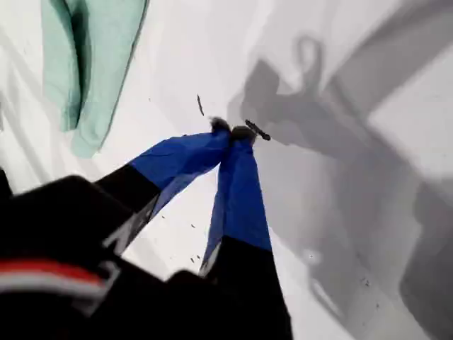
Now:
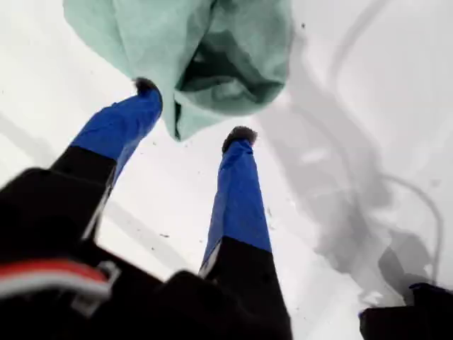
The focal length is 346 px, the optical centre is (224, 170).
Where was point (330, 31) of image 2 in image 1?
out of view
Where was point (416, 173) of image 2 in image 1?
[440, 94]
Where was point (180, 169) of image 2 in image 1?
[129, 141]
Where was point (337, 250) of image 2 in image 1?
[317, 273]
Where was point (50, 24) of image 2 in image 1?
out of view
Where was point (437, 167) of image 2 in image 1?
out of view
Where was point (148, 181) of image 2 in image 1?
[109, 162]
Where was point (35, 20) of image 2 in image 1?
out of view
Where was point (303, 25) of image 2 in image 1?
out of view
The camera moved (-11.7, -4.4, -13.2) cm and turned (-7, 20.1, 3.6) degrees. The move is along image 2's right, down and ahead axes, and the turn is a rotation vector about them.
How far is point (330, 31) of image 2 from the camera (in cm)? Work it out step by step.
Match in image 1: out of view, so can't triangulate
Depth: about 24.3 cm
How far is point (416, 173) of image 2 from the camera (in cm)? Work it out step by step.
Match in image 1: (440, 94)
Lens distortion: small
With the camera's turn undone = (440, 94) rotated by (7, -20.1, -3.6) degrees = (295, 53)
Shift in x = 295 - 416 = -121 px
Pixels from centre = 295 - 224 = 71 px
Depth = (focal length * move right - pixels from centre * move ahead) / shift = (346 * (-11.7) - 71 * (-13.2)) / (-121) = (-4048.2 - (-937.2)) / (-121) = -3111 / (-121) = 25.7 cm
